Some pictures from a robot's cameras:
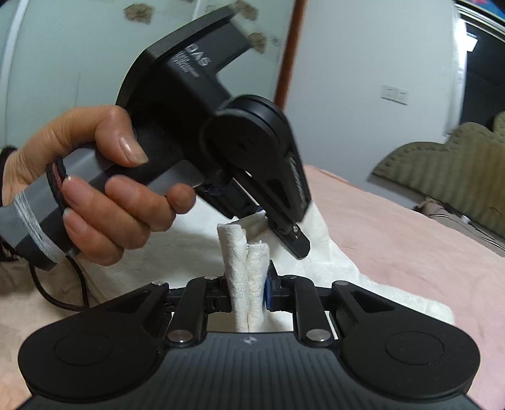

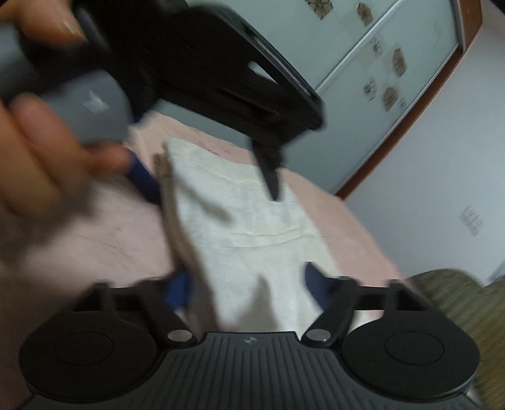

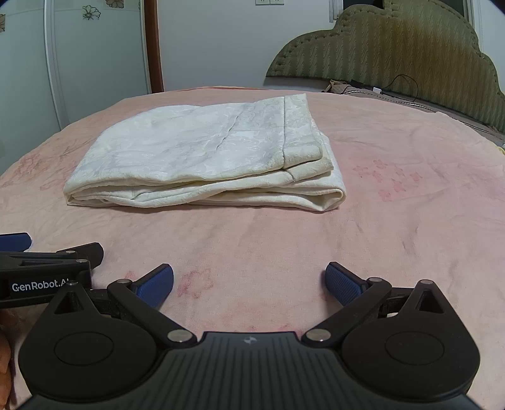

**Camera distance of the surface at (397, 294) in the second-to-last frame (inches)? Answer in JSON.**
{"value_in": 3.0}

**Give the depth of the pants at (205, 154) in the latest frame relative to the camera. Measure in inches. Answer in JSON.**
{"value_in": 8.7}

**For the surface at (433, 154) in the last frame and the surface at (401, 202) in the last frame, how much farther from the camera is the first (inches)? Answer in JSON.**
{"value_in": 4.0}

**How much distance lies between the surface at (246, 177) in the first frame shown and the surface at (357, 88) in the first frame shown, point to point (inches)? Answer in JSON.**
{"value_in": 60.2}

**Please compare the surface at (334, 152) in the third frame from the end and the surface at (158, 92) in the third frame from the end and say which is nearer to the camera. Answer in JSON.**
{"value": "surface at (158, 92) in the third frame from the end"}

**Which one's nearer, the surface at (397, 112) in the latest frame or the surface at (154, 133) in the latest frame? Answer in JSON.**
{"value": "surface at (154, 133) in the latest frame"}

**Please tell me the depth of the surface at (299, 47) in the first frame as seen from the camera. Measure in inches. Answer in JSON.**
{"value_in": 55.5}

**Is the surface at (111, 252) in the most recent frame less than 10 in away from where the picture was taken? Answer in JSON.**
{"value": true}

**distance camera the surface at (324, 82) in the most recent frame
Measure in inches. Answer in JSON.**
{"value_in": 48.7}

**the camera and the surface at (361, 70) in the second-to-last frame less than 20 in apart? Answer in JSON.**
{"value": false}

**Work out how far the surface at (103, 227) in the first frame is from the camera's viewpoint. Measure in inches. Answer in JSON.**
{"value_in": 4.6}

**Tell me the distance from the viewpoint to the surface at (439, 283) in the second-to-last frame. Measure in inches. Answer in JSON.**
{"value_in": 40.6}

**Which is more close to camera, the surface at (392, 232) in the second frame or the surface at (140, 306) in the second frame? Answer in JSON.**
{"value": "surface at (140, 306) in the second frame"}

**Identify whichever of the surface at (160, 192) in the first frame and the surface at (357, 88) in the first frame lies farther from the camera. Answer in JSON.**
{"value": "surface at (357, 88) in the first frame"}

